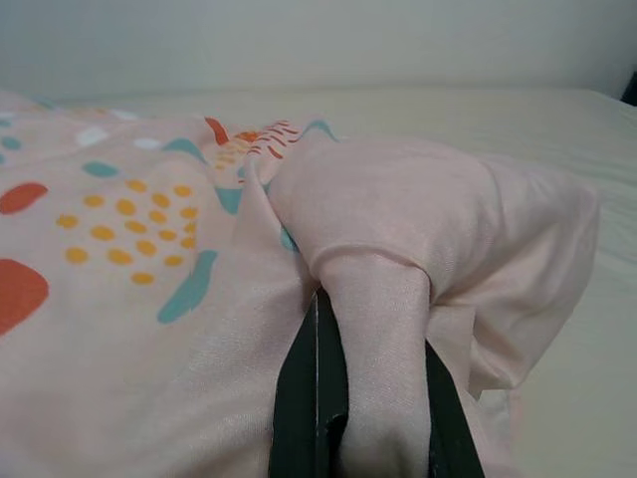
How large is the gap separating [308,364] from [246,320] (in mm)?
33

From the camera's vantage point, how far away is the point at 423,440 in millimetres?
63

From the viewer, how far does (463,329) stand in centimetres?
11.9

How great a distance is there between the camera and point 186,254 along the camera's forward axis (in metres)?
0.149

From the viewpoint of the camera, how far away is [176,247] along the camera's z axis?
0.493ft

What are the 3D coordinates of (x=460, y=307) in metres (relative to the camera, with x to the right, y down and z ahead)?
(0.043, 0.022, 0.122)

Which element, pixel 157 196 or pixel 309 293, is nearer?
pixel 309 293

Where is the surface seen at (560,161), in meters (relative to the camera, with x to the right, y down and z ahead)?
(0.421, -0.127, 0.698)

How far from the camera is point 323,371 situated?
0.233 feet

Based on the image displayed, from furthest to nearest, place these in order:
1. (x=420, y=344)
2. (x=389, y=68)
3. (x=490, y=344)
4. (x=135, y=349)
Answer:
(x=389, y=68)
(x=490, y=344)
(x=135, y=349)
(x=420, y=344)

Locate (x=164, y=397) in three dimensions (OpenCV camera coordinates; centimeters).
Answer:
(-3.4, 3.6, 9.0)

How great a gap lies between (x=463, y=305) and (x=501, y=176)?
0.047 m

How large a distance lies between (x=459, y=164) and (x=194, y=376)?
0.332 feet

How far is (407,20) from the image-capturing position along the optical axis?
841mm

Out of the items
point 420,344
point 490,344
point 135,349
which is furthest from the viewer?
point 490,344

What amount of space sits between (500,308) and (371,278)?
7.9cm

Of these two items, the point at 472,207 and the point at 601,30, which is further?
the point at 601,30

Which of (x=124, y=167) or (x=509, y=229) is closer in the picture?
(x=509, y=229)

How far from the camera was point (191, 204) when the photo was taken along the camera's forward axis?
16.8 cm

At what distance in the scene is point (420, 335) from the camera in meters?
0.075

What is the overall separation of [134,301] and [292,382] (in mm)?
77

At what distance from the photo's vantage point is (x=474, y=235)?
10.8 cm
